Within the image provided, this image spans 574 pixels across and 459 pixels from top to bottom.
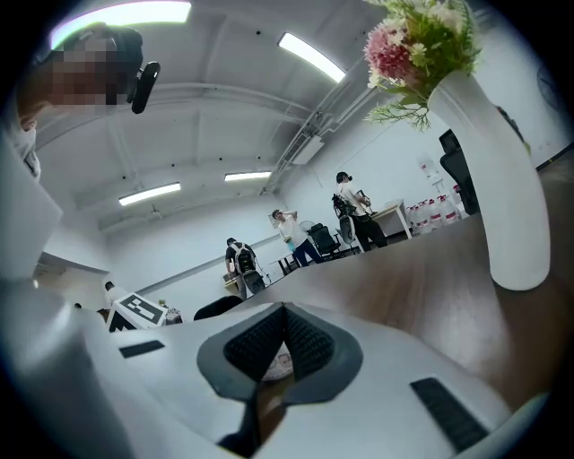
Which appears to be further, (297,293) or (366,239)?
(366,239)

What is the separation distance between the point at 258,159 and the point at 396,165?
3.173m

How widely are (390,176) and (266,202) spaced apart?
3557mm

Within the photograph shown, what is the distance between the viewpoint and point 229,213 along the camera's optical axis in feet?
12.112

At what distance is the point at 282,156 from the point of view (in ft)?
9.573

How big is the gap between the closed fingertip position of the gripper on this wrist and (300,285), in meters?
0.502

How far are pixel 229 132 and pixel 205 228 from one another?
2.359 metres

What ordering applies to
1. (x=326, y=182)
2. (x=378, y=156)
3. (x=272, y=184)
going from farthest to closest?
(x=272, y=184) > (x=326, y=182) > (x=378, y=156)

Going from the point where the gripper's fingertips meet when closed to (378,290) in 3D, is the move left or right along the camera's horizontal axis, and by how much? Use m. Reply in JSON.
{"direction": "right", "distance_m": 0.204}

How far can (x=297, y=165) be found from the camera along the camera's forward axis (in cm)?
387.1

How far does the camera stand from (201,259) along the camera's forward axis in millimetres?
3009

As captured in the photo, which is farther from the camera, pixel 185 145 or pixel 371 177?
pixel 371 177

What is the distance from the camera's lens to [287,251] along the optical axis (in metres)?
4.330

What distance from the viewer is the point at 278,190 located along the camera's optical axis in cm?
479.9

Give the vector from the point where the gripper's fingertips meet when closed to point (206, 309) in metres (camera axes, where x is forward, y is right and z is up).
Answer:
(0.732, -0.584, -0.505)

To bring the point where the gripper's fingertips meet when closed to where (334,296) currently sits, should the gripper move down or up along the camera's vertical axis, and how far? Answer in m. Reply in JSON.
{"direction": "down", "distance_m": 0.115}

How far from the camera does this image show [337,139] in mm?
2714

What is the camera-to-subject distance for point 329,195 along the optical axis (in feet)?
11.126

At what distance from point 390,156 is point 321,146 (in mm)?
1603

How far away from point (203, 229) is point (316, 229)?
293.8 centimetres

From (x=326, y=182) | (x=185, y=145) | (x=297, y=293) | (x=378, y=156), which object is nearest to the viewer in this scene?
(x=297, y=293)

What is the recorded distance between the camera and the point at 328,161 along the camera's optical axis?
3.098 metres

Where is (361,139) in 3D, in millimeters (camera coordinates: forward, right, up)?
(2317, 1577, 2001)

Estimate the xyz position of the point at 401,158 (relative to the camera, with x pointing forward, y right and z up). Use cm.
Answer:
(187.8, 210.9, 140.3)

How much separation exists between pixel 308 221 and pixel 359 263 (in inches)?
140.44

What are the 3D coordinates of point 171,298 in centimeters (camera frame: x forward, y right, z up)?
(240.9, -267.0, -148.5)
